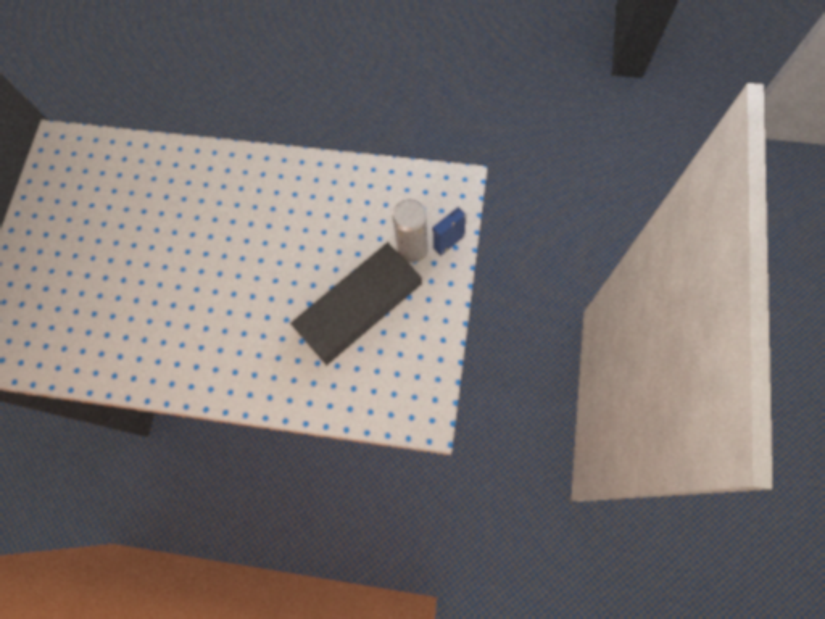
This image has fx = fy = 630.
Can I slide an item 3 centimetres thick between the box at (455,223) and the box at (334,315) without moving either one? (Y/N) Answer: Y
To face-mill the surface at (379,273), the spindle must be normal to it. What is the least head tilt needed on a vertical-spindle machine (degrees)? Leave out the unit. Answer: 0
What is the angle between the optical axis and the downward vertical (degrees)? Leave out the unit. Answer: 18
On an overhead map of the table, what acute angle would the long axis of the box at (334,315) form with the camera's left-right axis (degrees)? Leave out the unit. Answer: 42
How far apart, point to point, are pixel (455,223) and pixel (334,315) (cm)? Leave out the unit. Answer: 24
